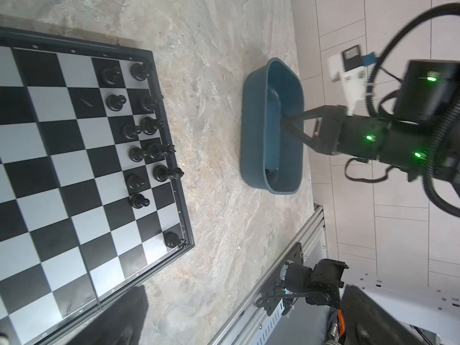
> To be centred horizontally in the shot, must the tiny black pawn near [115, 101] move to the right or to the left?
Right.
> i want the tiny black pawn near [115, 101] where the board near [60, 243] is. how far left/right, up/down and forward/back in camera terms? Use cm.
Left: 3.5cm, down: 13.0cm, back: 2.7cm.
